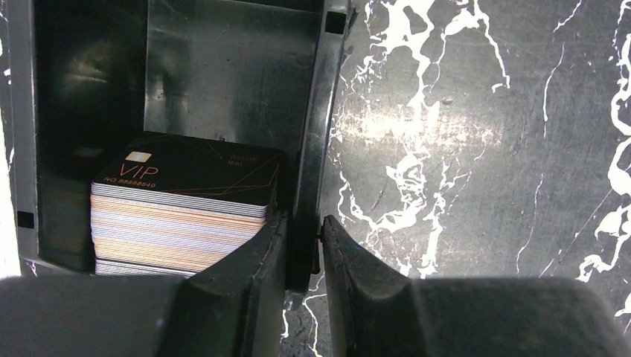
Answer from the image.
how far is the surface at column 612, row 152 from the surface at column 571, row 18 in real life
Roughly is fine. 9 cm.
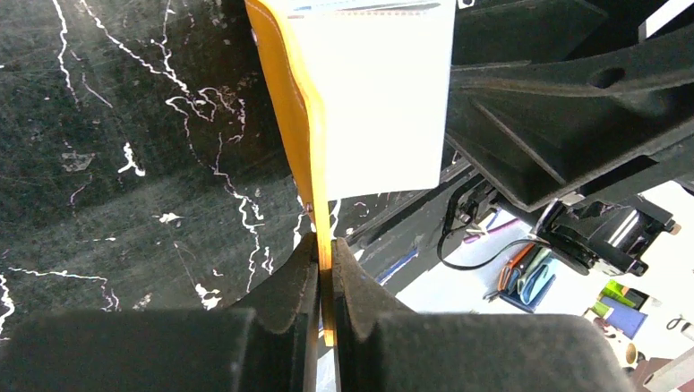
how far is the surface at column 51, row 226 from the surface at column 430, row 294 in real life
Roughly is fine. 46 cm.
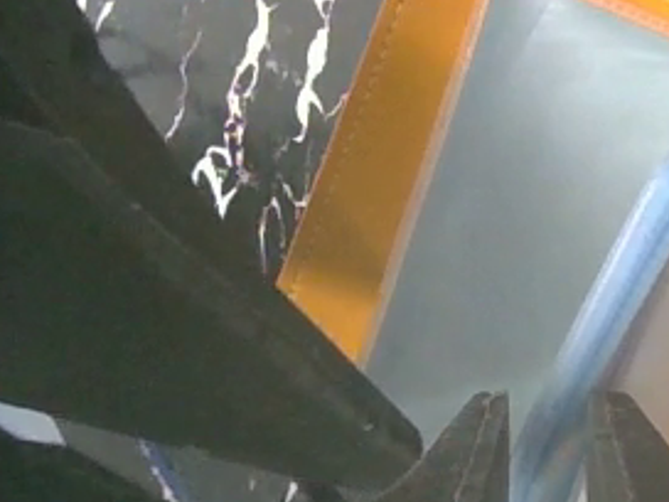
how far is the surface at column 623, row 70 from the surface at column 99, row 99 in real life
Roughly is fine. 8 cm.
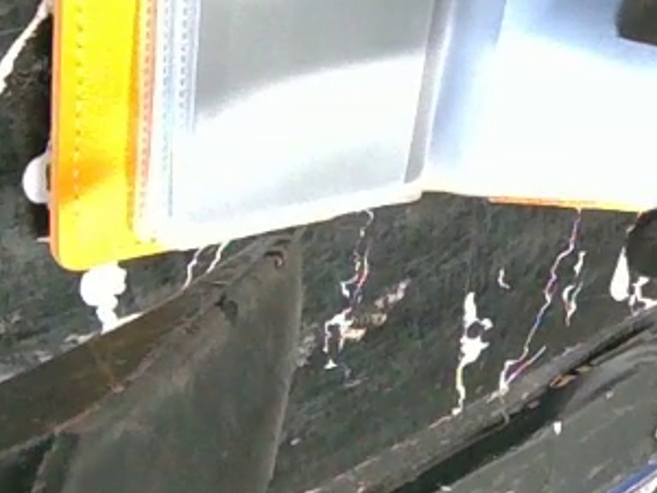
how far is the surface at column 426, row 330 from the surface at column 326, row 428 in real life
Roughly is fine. 4 cm.
